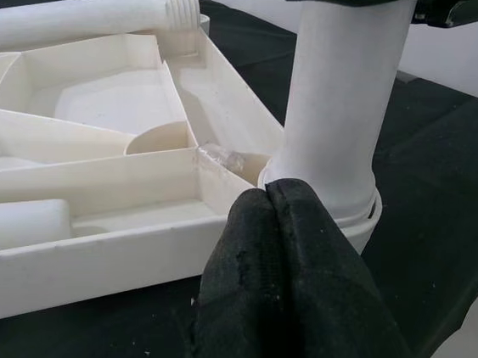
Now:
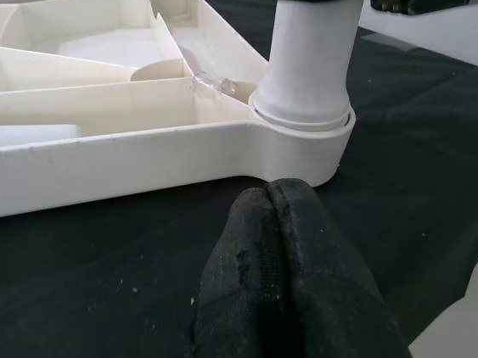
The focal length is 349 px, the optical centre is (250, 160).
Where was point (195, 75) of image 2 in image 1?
[199, 146]
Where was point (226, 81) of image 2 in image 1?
[233, 154]
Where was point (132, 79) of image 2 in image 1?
[129, 151]
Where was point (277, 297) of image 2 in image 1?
on the gripper
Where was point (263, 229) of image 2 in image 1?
on the gripper
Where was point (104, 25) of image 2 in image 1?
[109, 70]
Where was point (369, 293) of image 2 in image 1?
on the gripper
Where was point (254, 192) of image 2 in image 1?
on the gripper
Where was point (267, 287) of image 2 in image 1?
on the gripper
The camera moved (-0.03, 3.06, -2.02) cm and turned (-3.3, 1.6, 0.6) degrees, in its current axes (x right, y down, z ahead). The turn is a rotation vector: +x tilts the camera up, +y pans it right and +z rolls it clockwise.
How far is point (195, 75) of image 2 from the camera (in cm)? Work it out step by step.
Match in image 1: (199, 146)
Lens distortion: small
Corrected for the turn = (199, 146) rotated by (3.3, -1.6, -0.6) degrees = (189, 126)
Shift in y = 126 - 75 = 51 px
Pixels from centre = 126 - 160 = -34 px
Depth = (focal length · move down - pixels from centre · move ahead) / shift = (349 · 3.06 - (-34) · (-2.02)) / 51 = (1067.94 - 68.68) / 51 = 999.26 / 51 = 19.6 cm
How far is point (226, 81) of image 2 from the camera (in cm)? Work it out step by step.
Match in image 1: (233, 154)
Lens distortion: small
Corrected for the turn = (233, 154) rotated by (3.3, -1.6, -0.6) degrees = (223, 134)
Shift in y = 134 - 81 = 53 px
Pixels from centre = 134 - 160 = -26 px
Depth = (focal length · move down - pixels from centre · move ahead) / shift = (349 · 3.06 - (-26) · (-2.02)) / 53 = (1067.94 - 52.52) / 53 = 1015.42 / 53 = 19.2 cm
